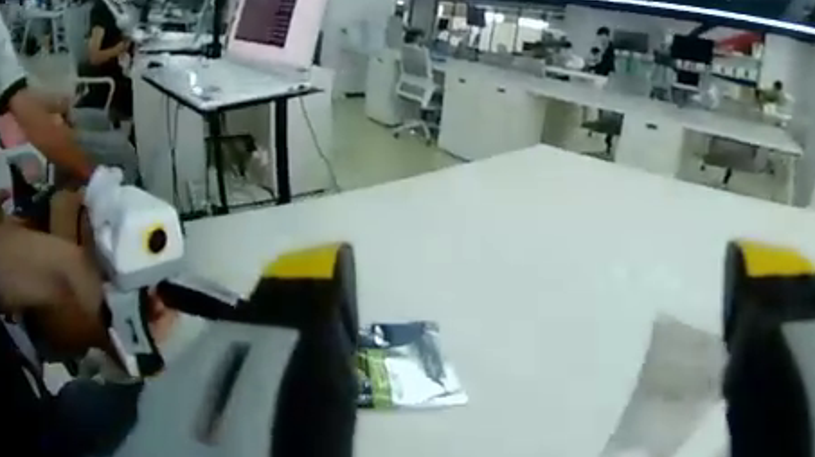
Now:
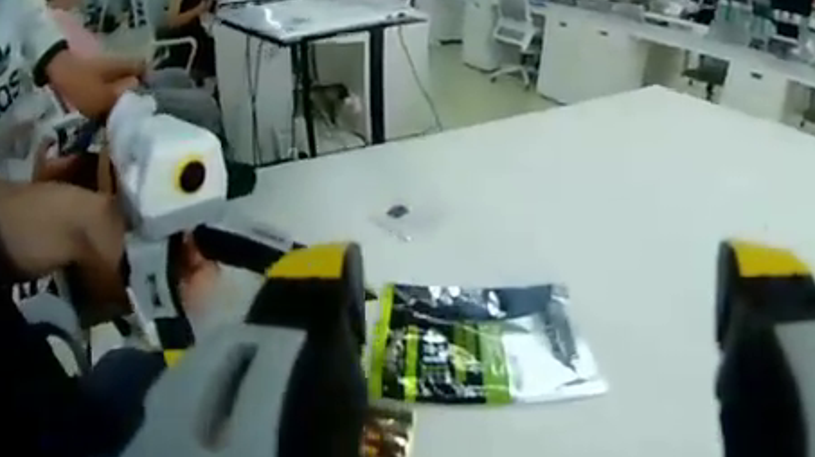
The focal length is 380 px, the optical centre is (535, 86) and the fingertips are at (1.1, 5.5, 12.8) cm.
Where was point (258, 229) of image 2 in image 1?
[207, 284]
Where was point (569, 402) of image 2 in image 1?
[439, 409]
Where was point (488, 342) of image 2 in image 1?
[374, 364]
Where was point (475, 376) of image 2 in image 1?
[366, 388]
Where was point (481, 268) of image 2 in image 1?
[370, 309]
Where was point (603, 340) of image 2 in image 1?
[468, 364]
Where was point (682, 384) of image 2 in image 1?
[553, 396]
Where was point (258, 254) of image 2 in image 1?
[210, 305]
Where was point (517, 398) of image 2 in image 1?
[399, 405]
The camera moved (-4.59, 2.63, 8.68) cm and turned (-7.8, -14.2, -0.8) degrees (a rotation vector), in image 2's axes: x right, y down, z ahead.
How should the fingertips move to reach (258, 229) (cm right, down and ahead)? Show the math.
Match in image 1: (207, 284)
Lens distortion: too large to triangulate
Estimated depth ≈ 19.9 cm
Right of the camera ≈ -19.4 cm
Down from the camera ≈ 10.0 cm
From the fingertips = (right, down, depth) − fingertips = (-19.4, 10.0, 19.9) − (1.1, 5.5, 12.8) = (-20.5, 4.5, 7.1) cm
Is that point where the fingertips would close? no
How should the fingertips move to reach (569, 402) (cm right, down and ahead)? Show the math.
Match in image 1: (439, 409)
Lens distortion: too large to triangulate
Estimated depth ≈ 19.4 cm
Right of the camera ≈ 2.3 cm
Down from the camera ≈ 21.9 cm
From the fingertips = (right, down, depth) − fingertips = (2.3, 21.9, 19.4) − (1.1, 5.5, 12.8) = (1.2, 16.4, 6.6) cm
Is that point where the fingertips would close? no
